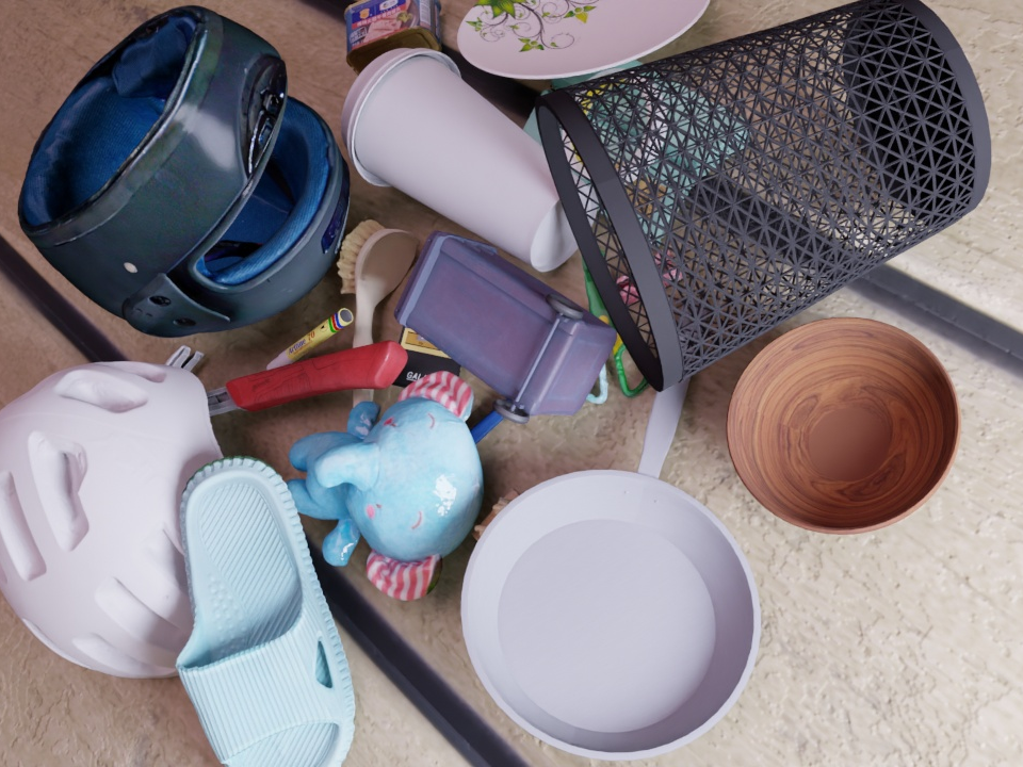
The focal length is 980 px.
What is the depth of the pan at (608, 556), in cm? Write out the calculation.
Edge pixels: (561, 474), (660, 754)
Physical size ≈ 21.4 cm
Size in the image = √((660 − 561)² + (754 − 474)²) = 297 px
Depth = focal length × physical size / size in the image = 980 × 21.4 / 297 = 70.6 cm
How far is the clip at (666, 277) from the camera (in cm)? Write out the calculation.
Edge pixels: (619, 291), (675, 262)
Physical size ≈ 5.1 cm
Size in the image = √((675 − 619)² + (291 − 262)²) = 63 px
Depth = focal length × physical size / size in the image = 980 × 5.1 / 63 = 79.3 cm
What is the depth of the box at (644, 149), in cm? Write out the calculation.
Edge pixels: (697, 90), (589, 218)
Physical size ≈ 14.4 cm
Size in the image = √((697 − 589)² + (218 − 90)²) = 167 px
Depth = focal length × physical size / size in the image = 980 × 14.4 / 167 = 84.5 cm
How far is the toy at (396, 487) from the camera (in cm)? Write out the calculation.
Edge pixels: (421, 377), (421, 598)
Physical size ≈ 17.3 cm
Size in the image = 598 − 377 = 221 px
Depth = focal length × physical size / size in the image = 980 × 17.3 / 221 = 76.7 cm
